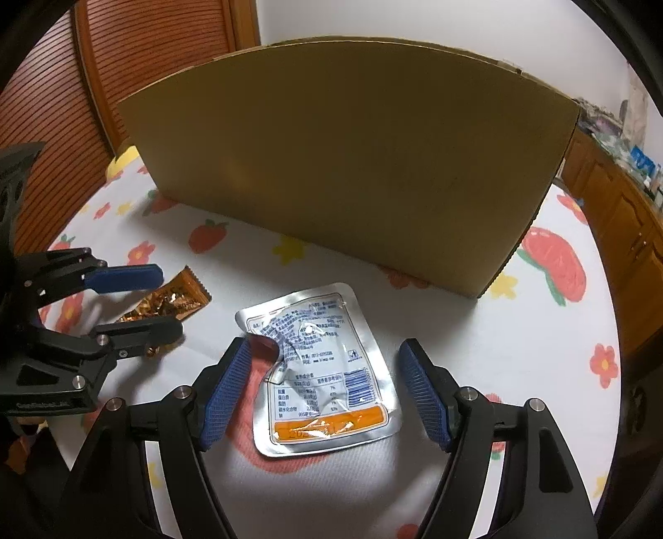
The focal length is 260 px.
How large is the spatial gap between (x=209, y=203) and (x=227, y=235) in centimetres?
3.8

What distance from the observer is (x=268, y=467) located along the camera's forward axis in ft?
0.300

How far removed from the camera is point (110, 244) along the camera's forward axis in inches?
7.67

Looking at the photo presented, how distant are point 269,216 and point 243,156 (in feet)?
0.158

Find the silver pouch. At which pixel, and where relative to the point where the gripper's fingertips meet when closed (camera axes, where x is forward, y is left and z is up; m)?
(327,369), offset (-0.019, 0.000, -0.007)

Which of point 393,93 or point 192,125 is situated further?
point 192,125

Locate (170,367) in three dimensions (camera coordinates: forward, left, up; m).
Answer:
(0.122, 0.091, -0.054)

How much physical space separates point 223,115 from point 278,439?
159mm

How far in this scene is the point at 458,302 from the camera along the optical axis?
0.135m

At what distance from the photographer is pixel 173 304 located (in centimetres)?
13.9

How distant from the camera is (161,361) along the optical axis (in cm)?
12.4

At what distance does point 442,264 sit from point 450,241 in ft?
0.061

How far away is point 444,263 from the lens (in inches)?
4.87

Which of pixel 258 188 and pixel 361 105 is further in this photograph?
pixel 258 188

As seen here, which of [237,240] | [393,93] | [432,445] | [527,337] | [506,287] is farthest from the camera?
[237,240]

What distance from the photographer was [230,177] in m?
0.149

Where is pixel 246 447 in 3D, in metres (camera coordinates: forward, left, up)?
(0.097, 0.038, -0.083)

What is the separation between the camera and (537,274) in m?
0.140
